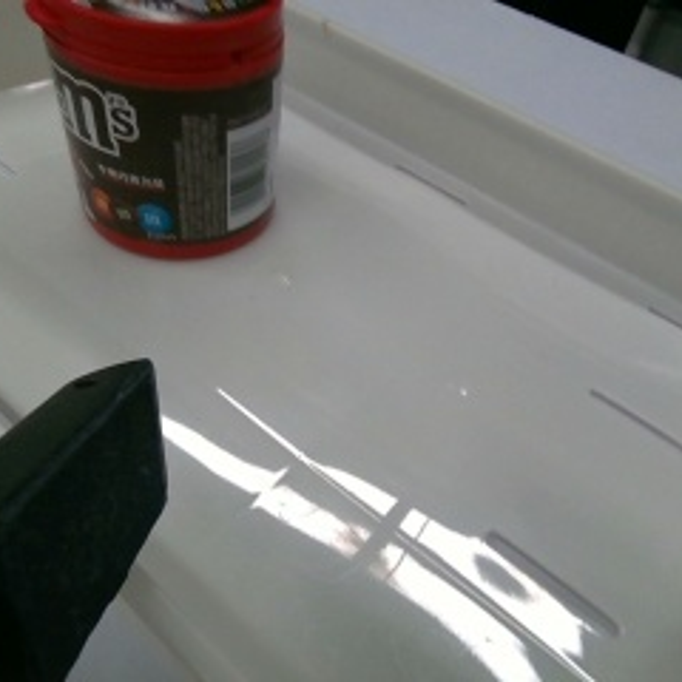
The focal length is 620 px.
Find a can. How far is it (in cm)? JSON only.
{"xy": [166, 83], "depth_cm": 15.6}
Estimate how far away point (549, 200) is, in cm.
24.4
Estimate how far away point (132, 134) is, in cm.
16.6
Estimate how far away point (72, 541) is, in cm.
6.6
